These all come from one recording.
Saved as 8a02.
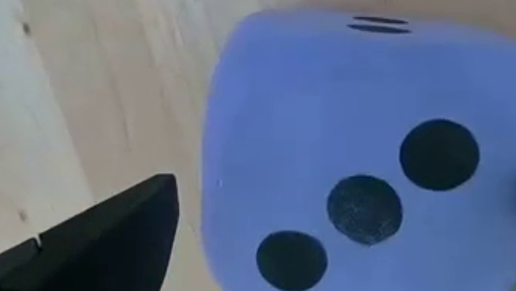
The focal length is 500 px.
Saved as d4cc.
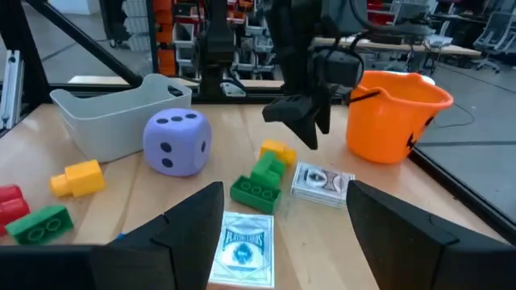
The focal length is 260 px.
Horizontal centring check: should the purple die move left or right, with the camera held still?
right
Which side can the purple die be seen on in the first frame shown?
right
